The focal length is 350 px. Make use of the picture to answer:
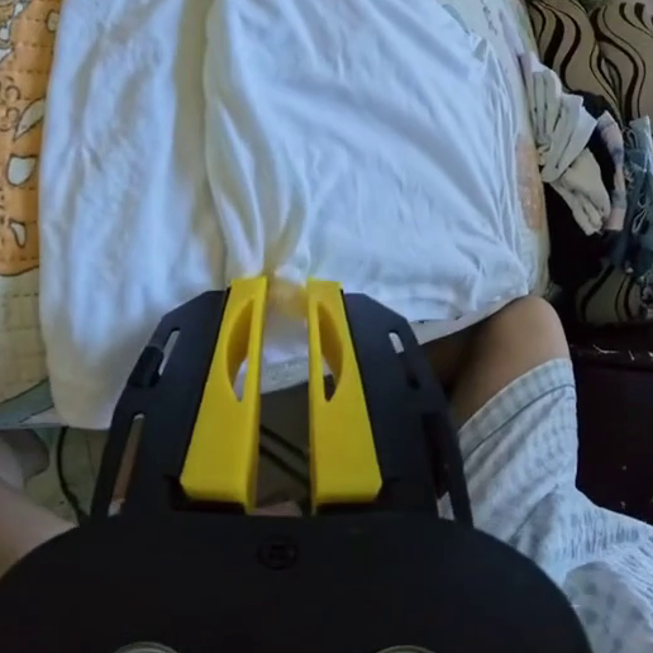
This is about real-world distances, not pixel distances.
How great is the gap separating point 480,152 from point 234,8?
0.28 meters

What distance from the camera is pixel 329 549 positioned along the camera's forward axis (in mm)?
52

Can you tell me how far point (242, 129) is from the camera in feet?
0.47

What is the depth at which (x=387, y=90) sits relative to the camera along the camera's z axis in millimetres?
207

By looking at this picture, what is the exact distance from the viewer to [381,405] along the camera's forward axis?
82 mm

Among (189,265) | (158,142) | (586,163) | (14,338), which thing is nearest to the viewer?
(14,338)

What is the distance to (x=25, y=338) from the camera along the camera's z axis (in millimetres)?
104

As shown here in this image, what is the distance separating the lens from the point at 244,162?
0.14 metres

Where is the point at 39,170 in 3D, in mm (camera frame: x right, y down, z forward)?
(-105, -54, 94)

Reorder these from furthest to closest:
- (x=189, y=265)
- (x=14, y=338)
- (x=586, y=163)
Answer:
(x=586, y=163) → (x=189, y=265) → (x=14, y=338)

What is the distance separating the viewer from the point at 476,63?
0.32 m

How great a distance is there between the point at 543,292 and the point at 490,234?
461 millimetres

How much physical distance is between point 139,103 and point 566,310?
1078 mm

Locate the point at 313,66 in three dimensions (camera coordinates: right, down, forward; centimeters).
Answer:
(-0.5, -14.6, 16.7)

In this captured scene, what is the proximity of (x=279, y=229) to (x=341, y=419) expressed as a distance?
117 mm

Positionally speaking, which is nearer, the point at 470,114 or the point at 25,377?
the point at 25,377

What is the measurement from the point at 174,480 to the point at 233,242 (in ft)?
0.37

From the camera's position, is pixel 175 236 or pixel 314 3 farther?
pixel 314 3

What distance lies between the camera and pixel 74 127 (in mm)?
99

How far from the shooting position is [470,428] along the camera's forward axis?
0.40 meters

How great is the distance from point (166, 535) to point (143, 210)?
0.390ft

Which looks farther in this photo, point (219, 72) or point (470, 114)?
point (470, 114)

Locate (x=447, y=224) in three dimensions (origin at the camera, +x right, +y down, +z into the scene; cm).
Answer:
(10.5, -8.4, 28.6)
